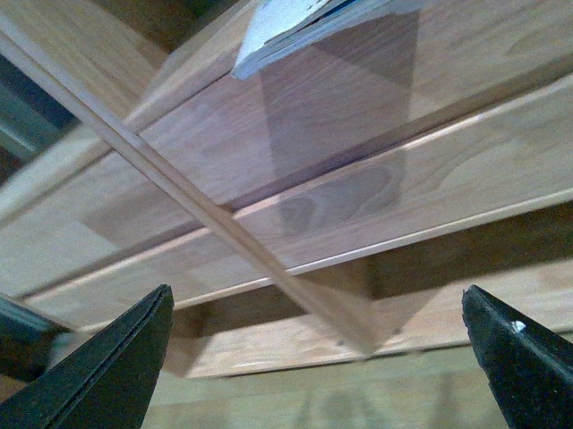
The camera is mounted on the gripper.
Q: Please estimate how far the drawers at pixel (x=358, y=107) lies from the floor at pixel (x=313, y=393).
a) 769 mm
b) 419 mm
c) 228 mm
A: a
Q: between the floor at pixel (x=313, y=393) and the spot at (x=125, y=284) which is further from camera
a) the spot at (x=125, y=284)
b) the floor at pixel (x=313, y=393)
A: b
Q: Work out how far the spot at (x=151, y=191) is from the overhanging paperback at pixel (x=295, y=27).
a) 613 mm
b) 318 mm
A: b
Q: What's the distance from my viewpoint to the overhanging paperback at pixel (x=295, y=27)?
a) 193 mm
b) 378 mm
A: a
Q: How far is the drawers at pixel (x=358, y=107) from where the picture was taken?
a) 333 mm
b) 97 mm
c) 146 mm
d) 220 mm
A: a
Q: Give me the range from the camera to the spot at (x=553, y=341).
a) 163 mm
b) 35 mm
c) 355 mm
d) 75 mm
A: d
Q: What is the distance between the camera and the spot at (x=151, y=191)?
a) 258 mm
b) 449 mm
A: b
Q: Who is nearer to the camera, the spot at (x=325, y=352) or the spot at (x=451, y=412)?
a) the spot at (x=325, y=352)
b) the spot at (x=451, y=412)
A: b
